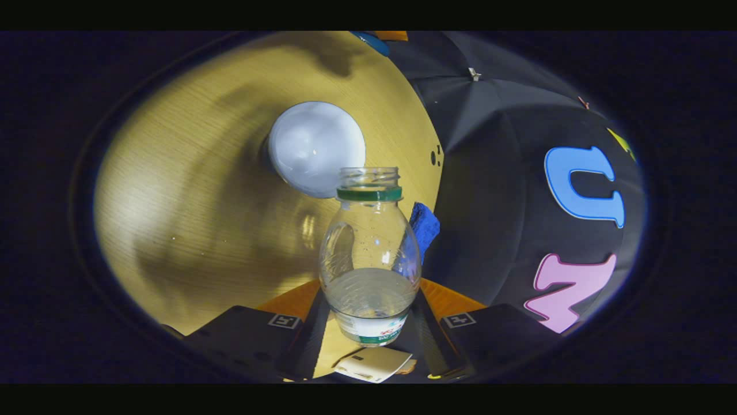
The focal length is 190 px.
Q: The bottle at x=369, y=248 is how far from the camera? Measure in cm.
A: That's 9.3 centimeters.
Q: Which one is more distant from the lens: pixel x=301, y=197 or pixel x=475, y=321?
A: Pixel x=301, y=197, it's more distant.
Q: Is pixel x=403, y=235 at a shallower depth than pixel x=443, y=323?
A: Nope.
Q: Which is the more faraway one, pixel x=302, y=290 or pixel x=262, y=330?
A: Probably pixel x=302, y=290.
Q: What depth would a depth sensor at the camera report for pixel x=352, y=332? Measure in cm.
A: 11.4 centimeters from the camera.
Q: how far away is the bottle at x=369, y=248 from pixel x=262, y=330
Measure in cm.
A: Around 7.0 centimeters, point to point.
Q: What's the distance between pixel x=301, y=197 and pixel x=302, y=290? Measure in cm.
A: I get 8.4 centimeters.
